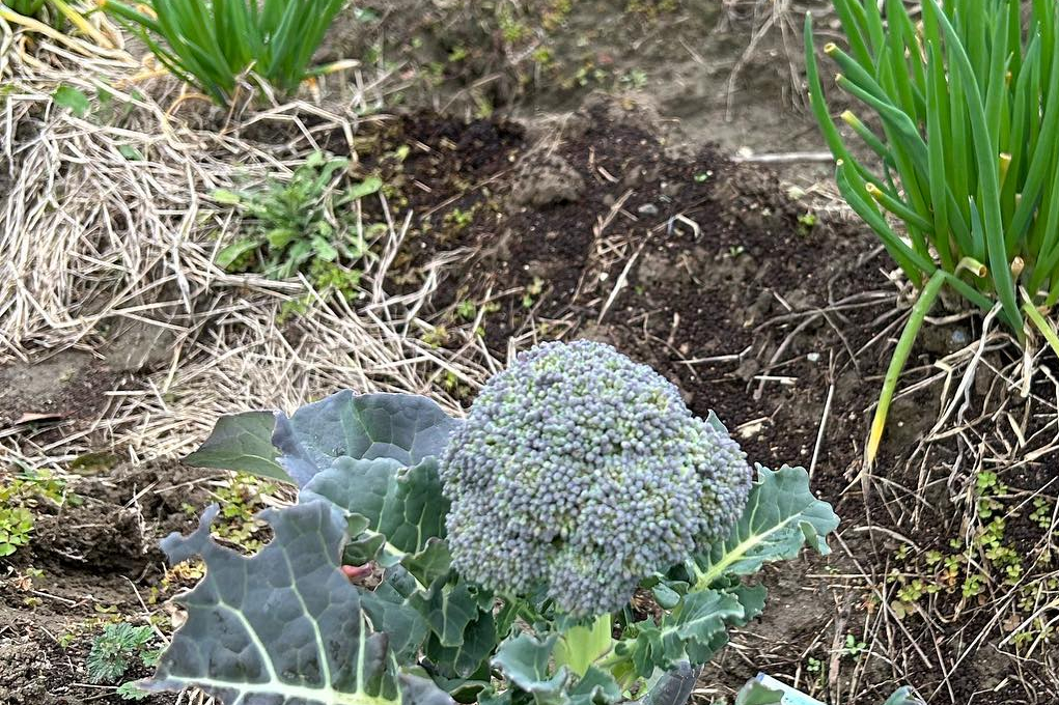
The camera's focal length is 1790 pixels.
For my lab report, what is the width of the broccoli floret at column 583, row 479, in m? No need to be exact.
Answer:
about 0.11 meters
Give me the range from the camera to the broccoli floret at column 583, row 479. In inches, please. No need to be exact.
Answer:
about 27 inches
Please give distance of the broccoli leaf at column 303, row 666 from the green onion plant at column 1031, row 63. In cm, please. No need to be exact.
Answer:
about 46 centimeters
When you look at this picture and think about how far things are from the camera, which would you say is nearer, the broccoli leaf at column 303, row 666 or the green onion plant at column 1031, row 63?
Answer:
the broccoli leaf
